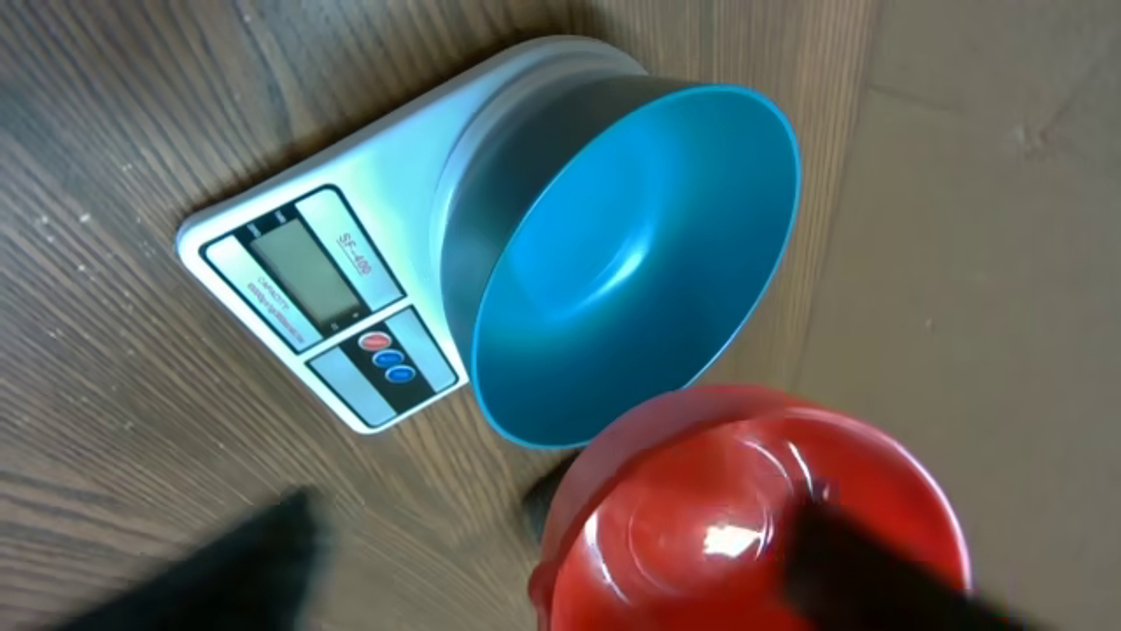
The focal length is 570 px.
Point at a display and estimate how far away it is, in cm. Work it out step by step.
Location: (293, 256)
Edge pixels: (287, 288), (327, 257)
Span in pixels = √((327 − 287)² + (288 − 257)²) = 51 px
Actual span ≈ 2.1 cm
Depth = focal length × actual span ÷ span in pixels = 570 × 2.1 ÷ 51 = 23.5 cm
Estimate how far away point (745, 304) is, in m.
0.287
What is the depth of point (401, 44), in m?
0.220
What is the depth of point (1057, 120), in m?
0.345
